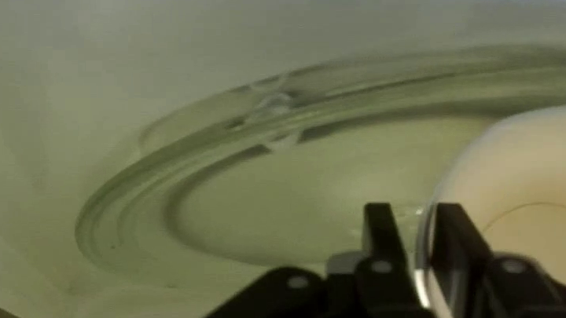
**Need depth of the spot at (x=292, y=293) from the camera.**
11.5 centimetres

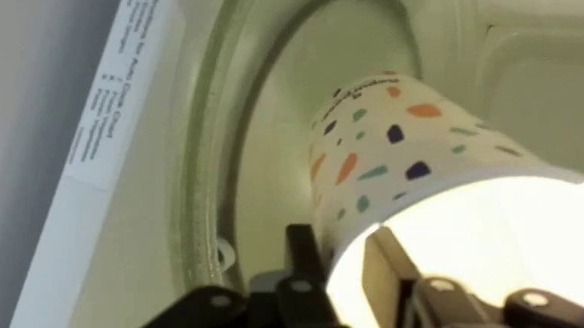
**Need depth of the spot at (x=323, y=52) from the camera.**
25.3 centimetres

